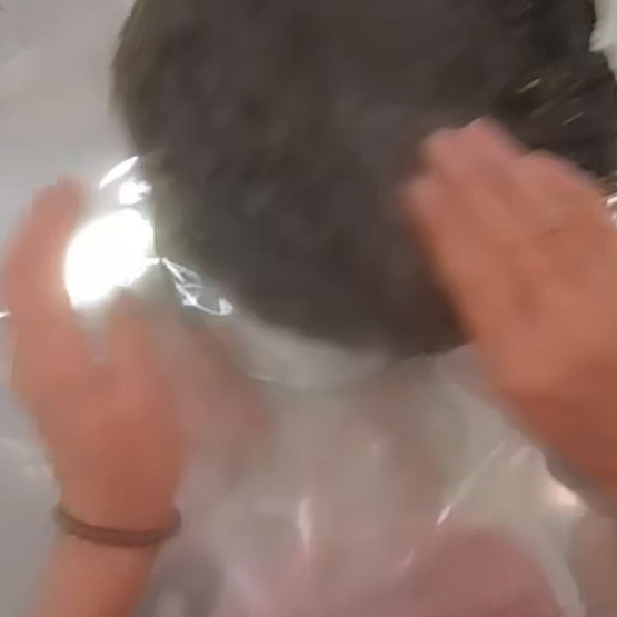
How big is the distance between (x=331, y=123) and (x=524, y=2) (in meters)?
0.100

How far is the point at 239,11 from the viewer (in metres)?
0.279

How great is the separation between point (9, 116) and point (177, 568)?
0.968 feet

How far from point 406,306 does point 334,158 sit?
0.061m

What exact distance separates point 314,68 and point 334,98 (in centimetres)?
1.4

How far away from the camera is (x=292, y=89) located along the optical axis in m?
0.276

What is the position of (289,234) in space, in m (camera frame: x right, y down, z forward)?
(-0.006, -0.027, 0.267)

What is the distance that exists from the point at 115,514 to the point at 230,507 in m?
0.202

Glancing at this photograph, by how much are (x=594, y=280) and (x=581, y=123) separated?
0.232 ft

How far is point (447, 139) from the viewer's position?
0.889 ft

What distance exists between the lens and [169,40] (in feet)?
0.893

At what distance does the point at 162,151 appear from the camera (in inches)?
10.35

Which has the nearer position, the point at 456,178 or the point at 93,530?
the point at 456,178

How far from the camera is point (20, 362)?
0.997 feet

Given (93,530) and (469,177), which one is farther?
(93,530)

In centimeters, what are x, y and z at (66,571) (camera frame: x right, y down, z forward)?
(-9.1, 10.0, 29.5)

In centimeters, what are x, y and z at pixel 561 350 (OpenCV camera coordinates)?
(9.0, 1.5, 25.8)

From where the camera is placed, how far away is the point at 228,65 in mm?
274

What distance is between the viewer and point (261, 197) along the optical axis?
0.267 metres

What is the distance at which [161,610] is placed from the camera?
480mm
